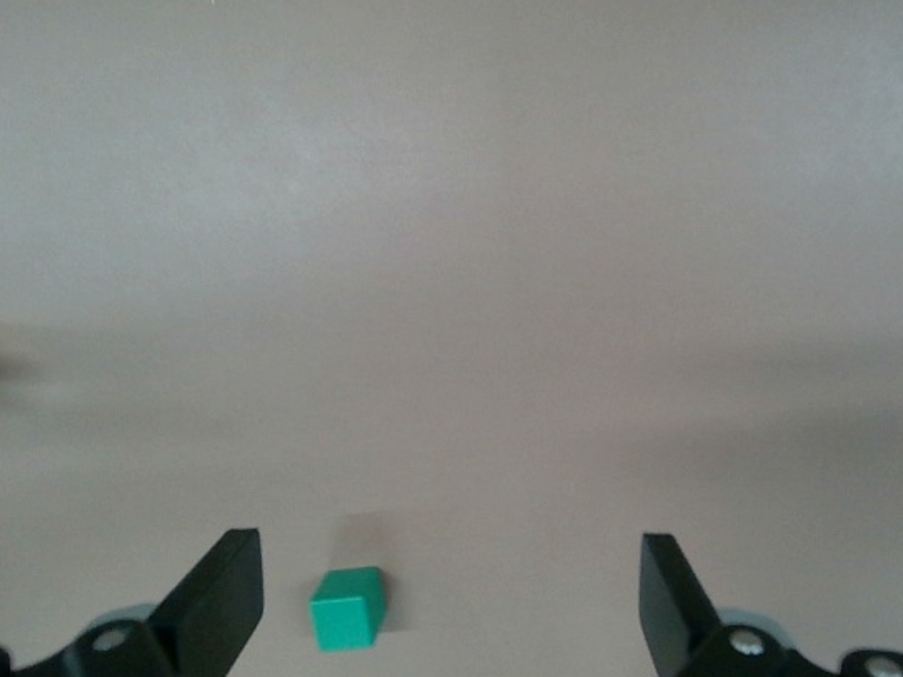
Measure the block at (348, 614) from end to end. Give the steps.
Actual size ≈ 6.8 cm
Endpoints: (344, 569), (352, 648)
Apparent size = sqrt((352 - 344)^2 + (648 - 569)^2) = 79 px
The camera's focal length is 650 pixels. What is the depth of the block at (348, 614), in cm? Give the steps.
Depth = focal length * actual size / apparent size = 650 * 6.8 / 79 = 55.9 cm
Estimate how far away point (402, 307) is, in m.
0.56
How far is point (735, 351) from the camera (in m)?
0.55
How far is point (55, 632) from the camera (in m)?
0.62
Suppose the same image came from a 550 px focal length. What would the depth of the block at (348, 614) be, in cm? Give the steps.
Depth = focal length * actual size / apparent size = 550 * 6.8 / 79 = 47.3 cm
